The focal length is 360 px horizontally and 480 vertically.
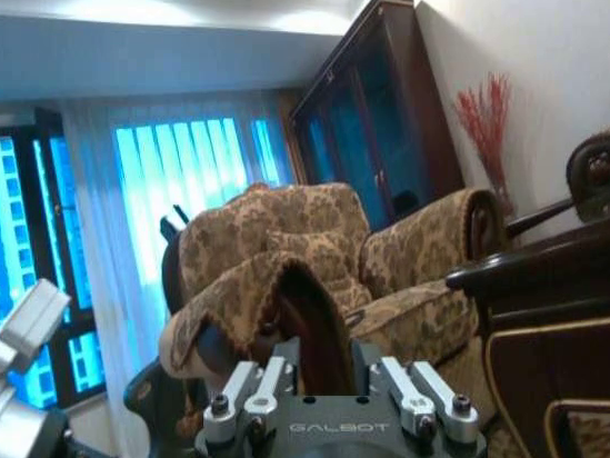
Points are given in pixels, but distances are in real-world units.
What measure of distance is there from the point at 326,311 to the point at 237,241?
696mm

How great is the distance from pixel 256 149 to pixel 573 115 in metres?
2.783

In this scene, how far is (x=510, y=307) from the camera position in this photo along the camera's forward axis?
611 millimetres

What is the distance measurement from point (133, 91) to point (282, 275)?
2984 mm

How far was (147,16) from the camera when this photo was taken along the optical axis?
262.9 cm

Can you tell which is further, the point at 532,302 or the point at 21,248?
the point at 21,248

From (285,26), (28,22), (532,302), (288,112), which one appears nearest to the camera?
(532,302)

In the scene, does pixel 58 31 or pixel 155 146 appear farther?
pixel 155 146

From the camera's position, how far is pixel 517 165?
249.5 centimetres

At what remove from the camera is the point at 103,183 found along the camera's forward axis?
3123 millimetres

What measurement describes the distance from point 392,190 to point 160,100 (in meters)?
2.290

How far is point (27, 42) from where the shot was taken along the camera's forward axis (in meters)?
2.432

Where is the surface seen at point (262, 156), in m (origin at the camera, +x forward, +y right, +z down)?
(3.931, -0.458, -0.595)

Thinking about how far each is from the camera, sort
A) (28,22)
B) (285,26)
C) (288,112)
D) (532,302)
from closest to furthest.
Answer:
(532,302) < (28,22) < (285,26) < (288,112)

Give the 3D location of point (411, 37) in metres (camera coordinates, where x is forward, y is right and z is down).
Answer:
(2.899, 0.861, -1.160)

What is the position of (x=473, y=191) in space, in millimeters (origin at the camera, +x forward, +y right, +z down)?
(1399, 662, -110)

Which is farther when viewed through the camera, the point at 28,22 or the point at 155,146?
the point at 155,146

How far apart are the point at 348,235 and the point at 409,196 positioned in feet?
4.048

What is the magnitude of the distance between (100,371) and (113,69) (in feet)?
5.982

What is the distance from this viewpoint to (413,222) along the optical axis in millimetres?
1555

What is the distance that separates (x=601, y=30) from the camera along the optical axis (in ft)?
6.662

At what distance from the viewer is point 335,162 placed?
11.709ft

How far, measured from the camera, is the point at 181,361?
116.6cm
